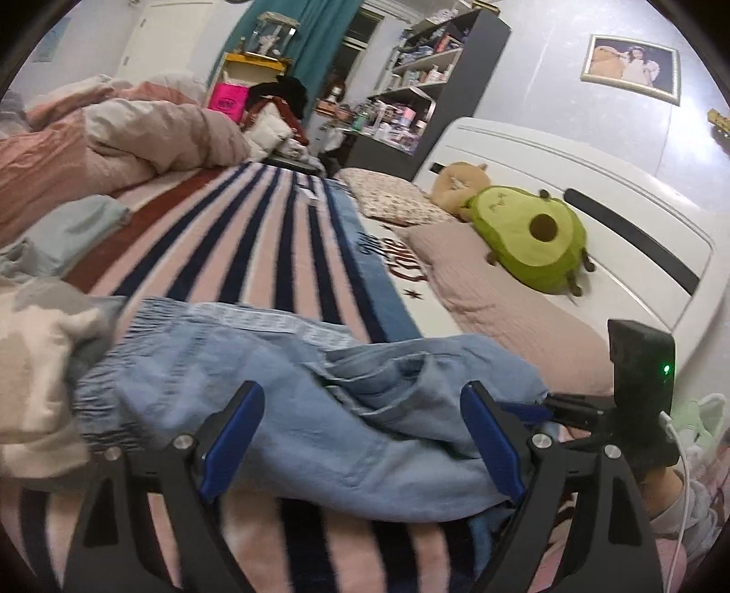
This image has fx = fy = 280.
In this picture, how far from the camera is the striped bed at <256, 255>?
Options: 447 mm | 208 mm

447 mm

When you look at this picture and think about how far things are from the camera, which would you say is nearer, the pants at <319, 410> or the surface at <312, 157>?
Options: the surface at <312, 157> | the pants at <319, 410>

the pants at <319, 410>

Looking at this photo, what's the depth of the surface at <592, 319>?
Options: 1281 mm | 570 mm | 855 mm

570 mm

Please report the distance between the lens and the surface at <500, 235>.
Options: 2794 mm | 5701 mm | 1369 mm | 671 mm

671 mm

